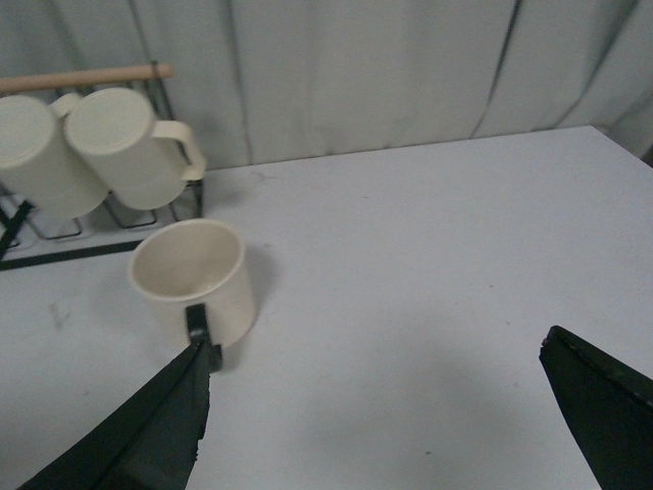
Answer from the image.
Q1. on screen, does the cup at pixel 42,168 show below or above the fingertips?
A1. Above

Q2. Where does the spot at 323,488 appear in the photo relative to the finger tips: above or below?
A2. Below

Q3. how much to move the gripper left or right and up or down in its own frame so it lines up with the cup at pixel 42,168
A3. Left by 25.9 centimetres; down by 4.6 centimetres

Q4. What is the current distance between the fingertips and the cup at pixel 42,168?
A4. Around 37.3 centimetres

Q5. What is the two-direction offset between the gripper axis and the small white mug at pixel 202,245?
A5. Left by 12.8 centimetres; down by 12.2 centimetres

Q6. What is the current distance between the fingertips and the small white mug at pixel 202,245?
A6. Around 31.7 centimetres

